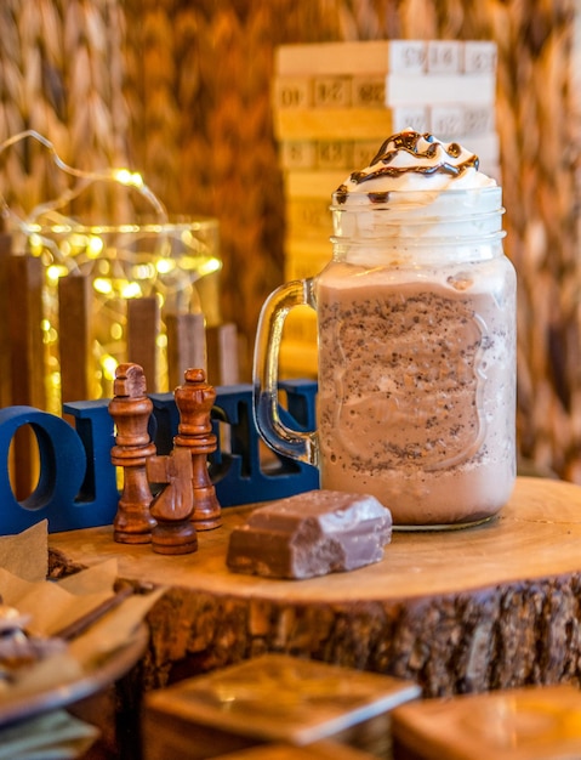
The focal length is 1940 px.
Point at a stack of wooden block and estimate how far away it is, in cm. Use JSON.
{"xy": [355, 128], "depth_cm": 102.4}
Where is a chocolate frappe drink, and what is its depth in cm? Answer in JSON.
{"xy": [408, 341], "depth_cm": 74.2}
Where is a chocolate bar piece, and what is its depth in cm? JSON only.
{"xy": [311, 536], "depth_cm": 70.4}
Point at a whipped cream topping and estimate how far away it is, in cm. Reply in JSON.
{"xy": [415, 168], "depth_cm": 74.6}
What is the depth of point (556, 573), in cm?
70.9
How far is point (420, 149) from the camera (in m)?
0.76
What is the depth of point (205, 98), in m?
1.21
